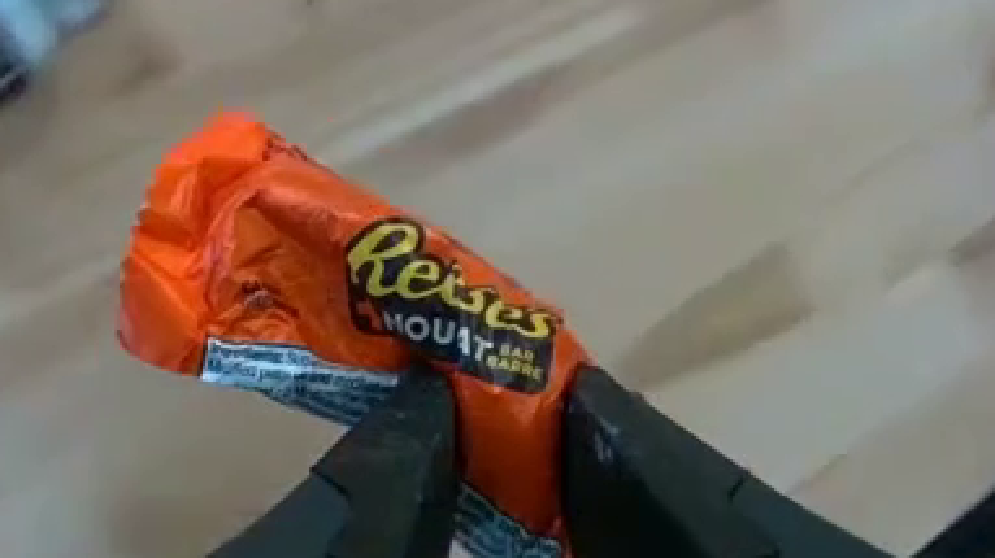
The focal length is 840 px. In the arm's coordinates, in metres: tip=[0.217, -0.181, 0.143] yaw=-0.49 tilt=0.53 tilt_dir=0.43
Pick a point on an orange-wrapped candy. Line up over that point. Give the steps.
Orange-wrapped candy: pixel (341, 312)
Where the gripper would land: (300, 358)
Offset right in the image ≈ -0.023 m (measured parallel to the ground, though from here the point appears right of the landing spot)
Offset up in the image ≈ 0.013 m
Image right, in the arm's axes = (cos(yaw), sin(yaw)) = (cos(-0.49), sin(-0.49)) = (0.882, -0.471)
Image up, in the arm's axes = (-sin(yaw), cos(yaw)) = (0.471, 0.882)
Move = offset right × image right + offset up × image up = -0.023 × (0.882, -0.471) + 0.013 × (0.471, 0.882) = (-0.014, 0.022) m
Target = tip + move = (0.217, -0.181) + (-0.014, 0.022) = (0.203, -0.159) m
Distance to move = √((-0.014)² + 0.022²) = 0.026 m
Lined up to begin with (within 0.02 m)? 0.026 ≥ 0.02, so no
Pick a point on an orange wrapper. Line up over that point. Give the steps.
Orange wrapper: pixel (484, 471)
Where the gripper would land: (300, 358)
Offset right in the image ≈ -0.008 m (measured parallel to the ground, though from here the point appears right of the landing spot)
Offset up in the image ≈ -0.006 m
Image right, in the arm's axes = (cos(yaw), sin(yaw)) = (cos(-0.49), sin(-0.49)) = (0.882, -0.471)
Image up, in the arm's axes = (-sin(yaw), cos(yaw)) = (0.471, 0.882)
Move = offset right × image right + offset up × image up = -0.008 × (0.882, -0.471) + (-0.006) × (0.471, 0.882) = (-0.010, -0.002) m
Target = tip + move = (0.217, -0.181) + (-0.010, -0.002) = (0.207, -0.183) m
Distance to move = √((-0.010)² + (-0.002)²) = 0.010 m
Lined up to begin with (within 0.02 m)? 0.010 < 0.02, so yes
